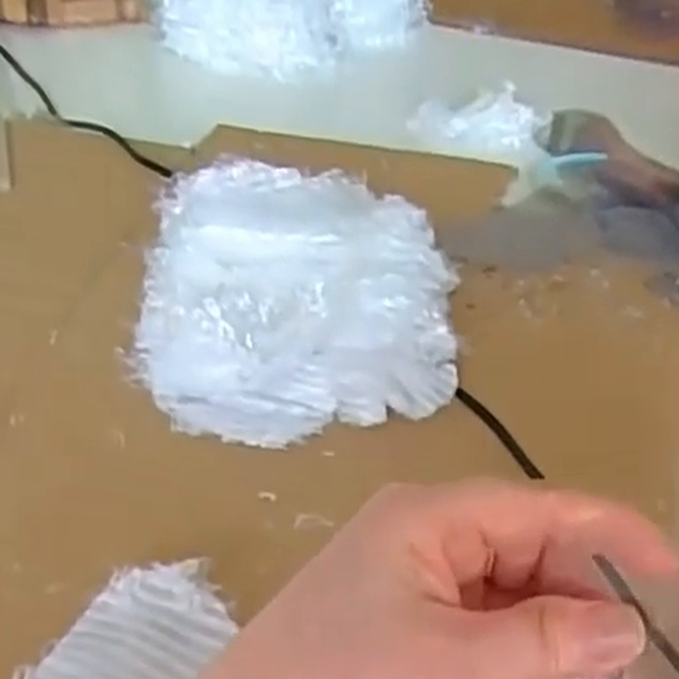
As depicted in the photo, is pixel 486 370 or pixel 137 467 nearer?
pixel 137 467

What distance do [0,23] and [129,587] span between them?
2.214ft

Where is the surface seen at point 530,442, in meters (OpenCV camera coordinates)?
(0.099, 0.053, 0.516)

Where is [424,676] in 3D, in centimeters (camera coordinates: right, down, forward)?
(2.0, 8.1, 23.4)

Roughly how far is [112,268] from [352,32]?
16.72 inches

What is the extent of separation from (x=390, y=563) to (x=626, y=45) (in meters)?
0.88

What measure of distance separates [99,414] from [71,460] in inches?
1.38

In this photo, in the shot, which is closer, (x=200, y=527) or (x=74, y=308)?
(x=200, y=527)

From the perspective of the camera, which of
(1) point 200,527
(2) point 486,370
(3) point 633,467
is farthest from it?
(2) point 486,370

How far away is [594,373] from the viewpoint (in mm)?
556

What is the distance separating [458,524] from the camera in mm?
258

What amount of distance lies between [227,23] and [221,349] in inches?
17.81

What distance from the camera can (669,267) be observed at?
24.42 inches

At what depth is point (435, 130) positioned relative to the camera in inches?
30.96

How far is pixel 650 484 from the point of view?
49.0cm

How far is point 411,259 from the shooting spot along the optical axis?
1.795 feet

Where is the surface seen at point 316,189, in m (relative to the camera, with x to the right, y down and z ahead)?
(-0.013, -0.085, 0.581)

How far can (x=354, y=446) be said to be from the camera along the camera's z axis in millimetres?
493

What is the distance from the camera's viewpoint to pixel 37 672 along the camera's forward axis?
38.1 centimetres

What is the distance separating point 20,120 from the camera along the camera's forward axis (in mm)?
780

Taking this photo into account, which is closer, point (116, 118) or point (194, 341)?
point (194, 341)

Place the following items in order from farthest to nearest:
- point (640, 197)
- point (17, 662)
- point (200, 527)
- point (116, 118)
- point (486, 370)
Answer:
point (116, 118) > point (640, 197) > point (486, 370) > point (200, 527) > point (17, 662)

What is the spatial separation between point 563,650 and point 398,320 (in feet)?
0.96
